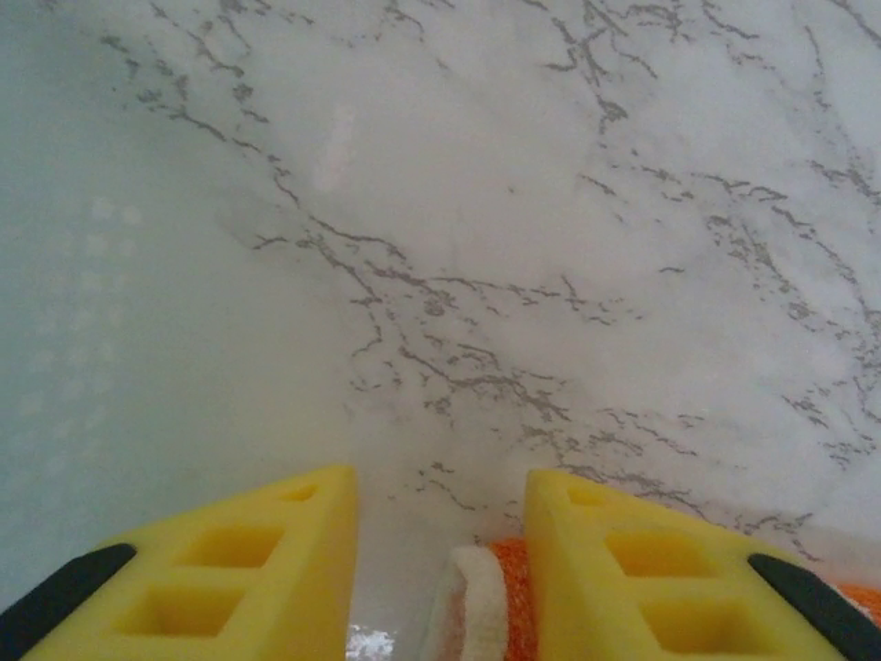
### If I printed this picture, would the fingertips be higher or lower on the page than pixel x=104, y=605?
Higher

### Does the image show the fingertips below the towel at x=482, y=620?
No

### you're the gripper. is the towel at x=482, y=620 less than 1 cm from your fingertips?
No

